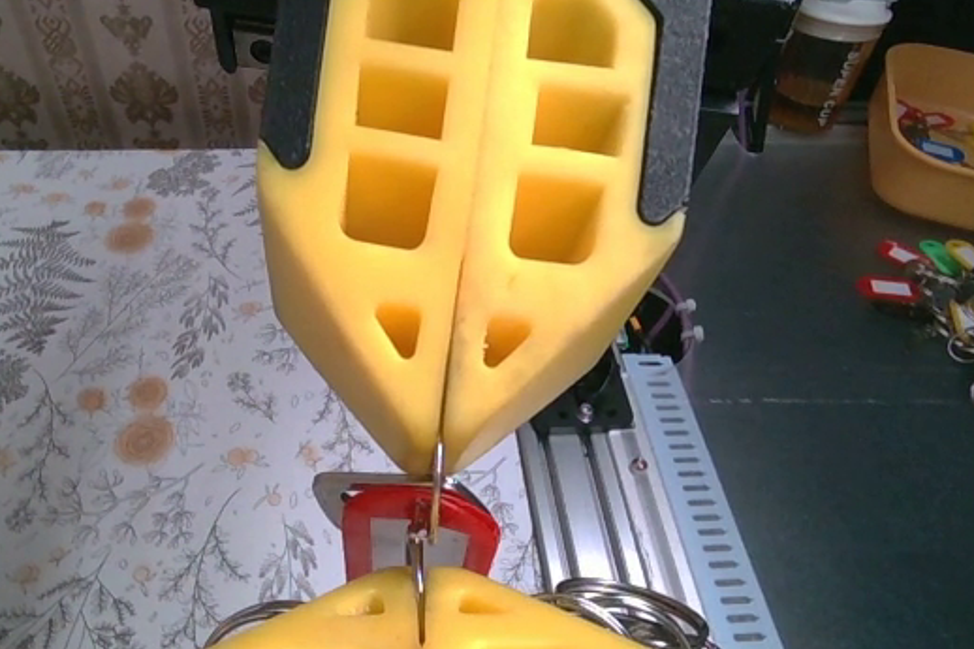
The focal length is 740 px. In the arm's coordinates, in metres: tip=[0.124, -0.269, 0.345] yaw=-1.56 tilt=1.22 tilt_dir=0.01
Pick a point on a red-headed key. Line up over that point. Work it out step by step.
Red-headed key: at (365, 531)
Where the gripper would land: below the picture
Error right in the picture ≈ -0.008 m
Error up in the picture ≈ 0.010 m
Picture right, in the arm's axes = (cos(yaw), sin(yaw)) = (cos(-1.56), sin(-1.56)) = (0.011, -1.000)
Picture up, in the arm's axes = (-sin(yaw), cos(yaw)) = (1.000, 0.011)
Move = error right × picture right + error up × picture up = -0.008 × (0.011, -1.000) + 0.010 × (1.000, 0.011) = (0.010, 0.008) m
New position = tip + move = (0.124, -0.269) + (0.010, 0.008) = (0.134, -0.261) m
Distance to move = √(0.010² + 0.008²) = 0.013 m
Lined up to begin with (within 0.02 m)? 0.013 < 0.02, so yes
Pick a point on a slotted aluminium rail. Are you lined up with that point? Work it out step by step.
Slotted aluminium rail: at (683, 501)
Where the gripper would land: below the picture
Error right in the picture ≈ 0.180 m
Error up in the picture ≈ 0.216 m
Picture right, in the arm's axes = (cos(yaw), sin(yaw)) = (cos(-1.56), sin(-1.56)) = (0.011, -1.000)
Picture up, in the arm's axes = (-sin(yaw), cos(yaw)) = (1.000, 0.011)
Move = error right × picture right + error up × picture up = 0.180 × (0.011, -1.000) + 0.216 × (1.000, 0.011) = (0.218, -0.178) m
New position = tip + move = (0.124, -0.269) + (0.218, -0.178) = (0.342, -0.447) m
Distance to move = √(0.218² + (-0.178)²) = 0.281 m
Lined up (within 0.02 m)? 0.281 ≥ 0.02, so no
